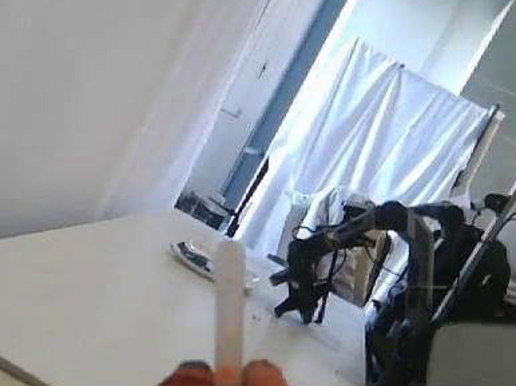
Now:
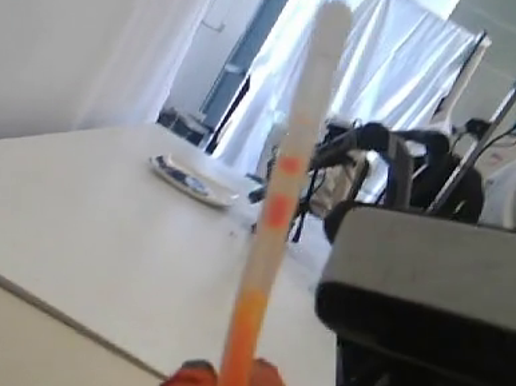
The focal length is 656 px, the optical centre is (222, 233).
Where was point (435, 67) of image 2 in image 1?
[450, 142]
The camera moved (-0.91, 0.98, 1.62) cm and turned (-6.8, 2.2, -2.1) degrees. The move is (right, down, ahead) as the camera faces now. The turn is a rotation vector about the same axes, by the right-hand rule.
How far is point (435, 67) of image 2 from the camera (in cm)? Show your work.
Match in image 1: (450, 142)
Lens distortion: small
Without the rotation = (450, 142) rotated by (6.8, -2.2, 2.1) degrees = (432, 71)
Parallax in y = 71 - 67 = 4 px, too small to triangulate
Depth: about 385.9 cm
